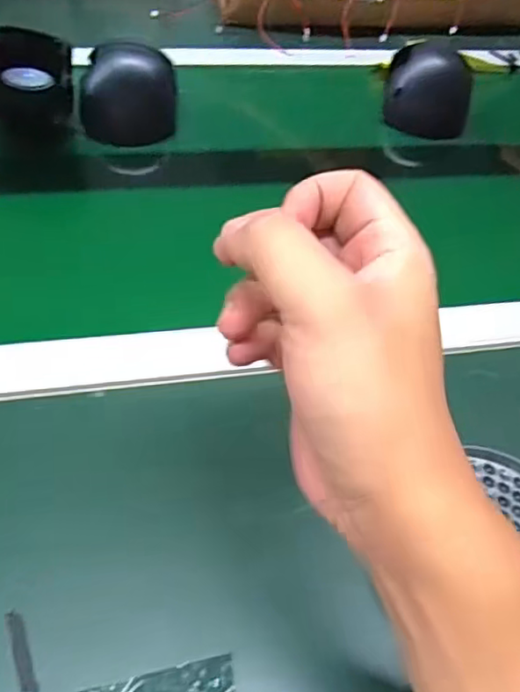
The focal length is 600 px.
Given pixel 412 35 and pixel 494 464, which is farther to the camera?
pixel 412 35

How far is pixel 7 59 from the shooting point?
0.53 metres

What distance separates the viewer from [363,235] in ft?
0.72

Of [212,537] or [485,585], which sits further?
[212,537]

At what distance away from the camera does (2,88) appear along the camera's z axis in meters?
0.54

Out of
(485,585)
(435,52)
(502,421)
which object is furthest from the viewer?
(435,52)

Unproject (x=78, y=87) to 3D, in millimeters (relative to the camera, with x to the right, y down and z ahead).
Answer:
(-177, -252, 570)

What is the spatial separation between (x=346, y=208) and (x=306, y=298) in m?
0.06

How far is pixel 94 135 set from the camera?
0.56m

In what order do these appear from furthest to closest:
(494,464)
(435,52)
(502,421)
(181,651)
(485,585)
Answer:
(435,52) → (181,651) → (502,421) → (494,464) → (485,585)

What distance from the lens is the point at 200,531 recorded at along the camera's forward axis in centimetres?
53.9

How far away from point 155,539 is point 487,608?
0.39 metres

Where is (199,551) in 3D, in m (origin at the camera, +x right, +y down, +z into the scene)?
(-0.052, 0.179, 0.535)

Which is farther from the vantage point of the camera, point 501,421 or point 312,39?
point 312,39

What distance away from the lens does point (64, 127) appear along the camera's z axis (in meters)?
0.58

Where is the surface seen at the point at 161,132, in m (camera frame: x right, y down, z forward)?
(-0.097, -0.210, 0.576)

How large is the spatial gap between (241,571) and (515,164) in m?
0.87

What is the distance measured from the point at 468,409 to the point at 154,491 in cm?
28.0

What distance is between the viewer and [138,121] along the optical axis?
1.839 ft

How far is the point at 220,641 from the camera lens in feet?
1.71

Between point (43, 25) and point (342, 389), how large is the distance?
0.87 meters

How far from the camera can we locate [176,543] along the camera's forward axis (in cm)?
53.4

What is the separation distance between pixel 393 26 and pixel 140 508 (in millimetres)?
653
